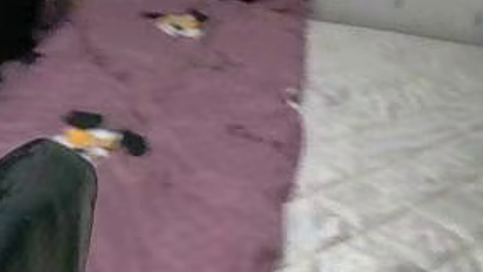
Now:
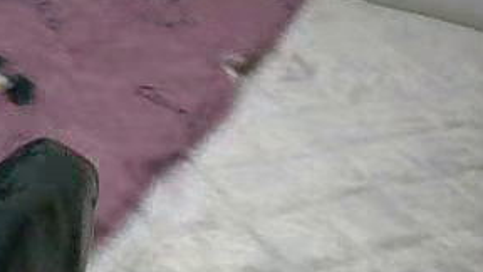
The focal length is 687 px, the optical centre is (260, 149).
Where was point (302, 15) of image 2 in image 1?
[311, 45]
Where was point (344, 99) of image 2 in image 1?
[385, 117]
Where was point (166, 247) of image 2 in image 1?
[324, 262]
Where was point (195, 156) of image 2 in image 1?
[299, 182]
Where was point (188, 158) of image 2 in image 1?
[296, 185]
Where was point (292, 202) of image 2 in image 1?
[396, 210]
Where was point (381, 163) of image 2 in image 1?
[443, 168]
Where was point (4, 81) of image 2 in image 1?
[114, 136]
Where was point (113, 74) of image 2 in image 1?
[201, 118]
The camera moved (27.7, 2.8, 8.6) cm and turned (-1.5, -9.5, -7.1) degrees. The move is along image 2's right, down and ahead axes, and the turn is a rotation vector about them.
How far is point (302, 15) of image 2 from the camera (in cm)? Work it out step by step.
In image 1: (311, 45)
Lens distortion: small
Without the rotation = (311, 45) rotated by (1.5, 9.5, 7.1) degrees = (442, 38)
Disparity in x = 442 - 302 = 140 px
Pixels from centre = 442 - 260 = 182 px
Depth = (focal length · move right - pixels from centre · move ahead) / disparity = (687 · 27.7 - 182 · 8.6) / 140 = (19029.9 - 1565.2) / 140 = 17464.7 / 140 = 124.7 cm
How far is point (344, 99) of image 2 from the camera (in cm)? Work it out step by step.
In image 1: (385, 117)
Lens distortion: small
Without the rotation = (385, 117) rotated by (1.5, 9.5, 7.1) degrees = (512, 121)
Disparity in x = 512 - 344 = 168 px
Pixels from centre = 512 - 260 = 252 px
Depth = (focal length · move right - pixels from centre · move ahead) / disparity = (687 · 27.7 - 252 · 8.6) / 168 = (19029.9 - 2167.2) / 168 = 16862.7 / 168 = 100.4 cm
